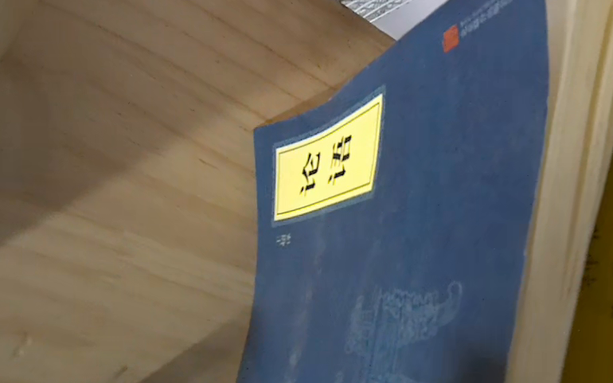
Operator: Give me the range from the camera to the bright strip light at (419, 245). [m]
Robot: Not in view
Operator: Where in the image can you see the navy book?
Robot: (401, 267)
